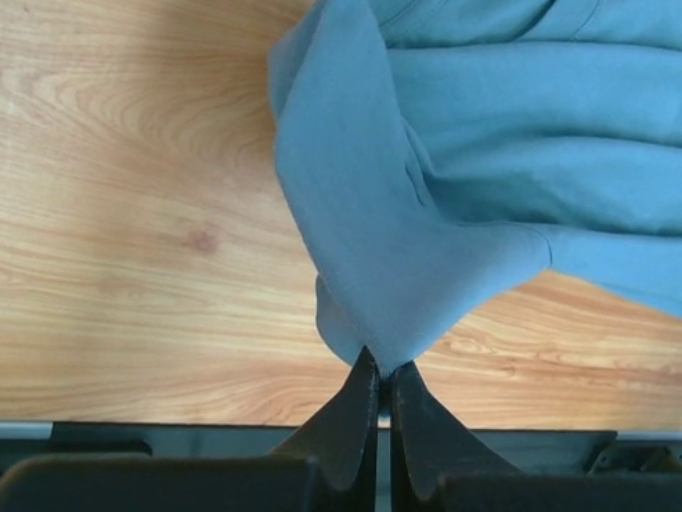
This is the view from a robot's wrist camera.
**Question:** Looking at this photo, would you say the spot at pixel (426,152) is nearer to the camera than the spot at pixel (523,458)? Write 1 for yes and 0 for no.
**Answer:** 1

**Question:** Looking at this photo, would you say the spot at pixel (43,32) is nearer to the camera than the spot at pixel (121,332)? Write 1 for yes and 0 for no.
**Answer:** 1

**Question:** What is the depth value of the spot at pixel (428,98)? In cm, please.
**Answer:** 28.4 centimetres

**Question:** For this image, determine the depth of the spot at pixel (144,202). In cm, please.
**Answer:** 26.7 centimetres

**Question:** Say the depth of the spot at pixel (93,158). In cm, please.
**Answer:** 25.3 centimetres

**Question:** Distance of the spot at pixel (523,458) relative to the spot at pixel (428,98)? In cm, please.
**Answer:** 34.3 centimetres

